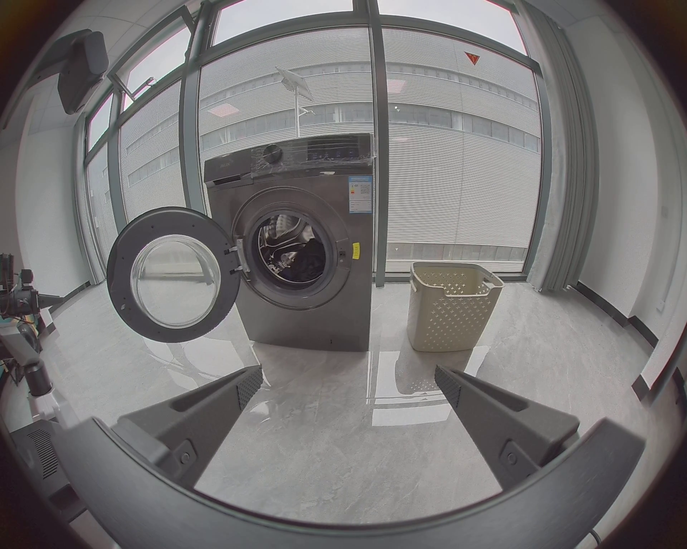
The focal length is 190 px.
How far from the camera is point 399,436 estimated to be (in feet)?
1.482

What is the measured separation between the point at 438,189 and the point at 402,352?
107.7cm

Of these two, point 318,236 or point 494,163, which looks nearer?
point 318,236

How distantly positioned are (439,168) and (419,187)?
191 mm

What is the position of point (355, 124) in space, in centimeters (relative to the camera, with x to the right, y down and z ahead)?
(7.9, -99.0, 102.7)

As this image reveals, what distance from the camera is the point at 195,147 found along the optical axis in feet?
3.489

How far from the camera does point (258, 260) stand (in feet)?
2.192

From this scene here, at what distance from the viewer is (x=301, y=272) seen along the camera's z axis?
0.724 m

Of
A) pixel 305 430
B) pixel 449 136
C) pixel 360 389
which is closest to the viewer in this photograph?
pixel 305 430

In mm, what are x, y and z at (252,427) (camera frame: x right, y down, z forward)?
(-307, 520, 474)

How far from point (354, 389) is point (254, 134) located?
5.420 ft

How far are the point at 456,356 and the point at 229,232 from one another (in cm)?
107.2

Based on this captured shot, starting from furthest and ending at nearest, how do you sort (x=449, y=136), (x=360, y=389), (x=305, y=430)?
(x=449, y=136) > (x=360, y=389) > (x=305, y=430)

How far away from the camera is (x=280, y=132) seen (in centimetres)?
106.7

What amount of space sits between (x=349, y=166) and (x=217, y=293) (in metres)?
0.601

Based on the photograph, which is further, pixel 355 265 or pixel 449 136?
pixel 449 136

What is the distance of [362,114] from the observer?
995 millimetres

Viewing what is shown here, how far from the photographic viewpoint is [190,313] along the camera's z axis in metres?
0.522

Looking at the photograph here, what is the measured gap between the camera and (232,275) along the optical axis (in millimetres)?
611

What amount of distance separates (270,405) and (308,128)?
1544 mm

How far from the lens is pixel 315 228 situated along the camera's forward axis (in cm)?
57.4

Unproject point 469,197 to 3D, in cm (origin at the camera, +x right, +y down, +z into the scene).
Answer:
(92.0, -55.6, 113.6)
